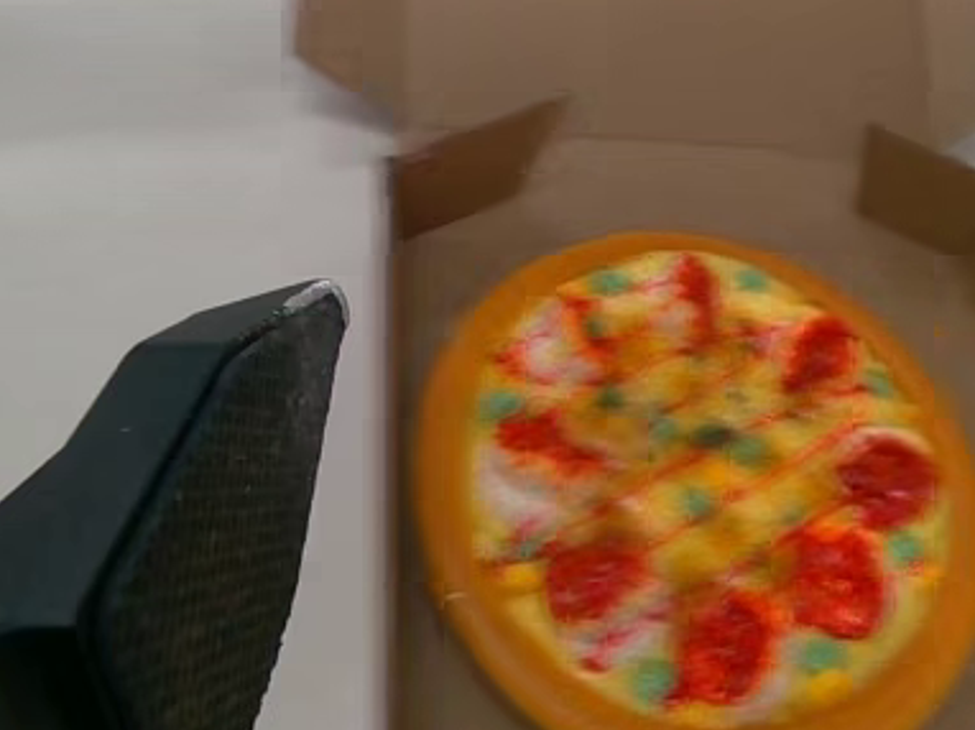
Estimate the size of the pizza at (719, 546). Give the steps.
True span ≈ 13.9 cm
Opposite edges: (637, 254), (769, 723)
Apparent span = sqrt((769 - 637)^2 + (723 - 254)^2) = 487 px
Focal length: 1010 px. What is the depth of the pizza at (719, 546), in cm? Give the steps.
Distance from the camera = focal length * true span / apparent span = 1010 * 13.9 / 487 = 28.8 cm
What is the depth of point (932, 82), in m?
0.402
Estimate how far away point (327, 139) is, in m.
0.346
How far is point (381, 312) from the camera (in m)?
0.313
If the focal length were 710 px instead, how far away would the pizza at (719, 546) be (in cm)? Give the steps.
Distance from the camera = focal length * true span / apparent span = 710 * 13.9 / 487 = 20.3 cm
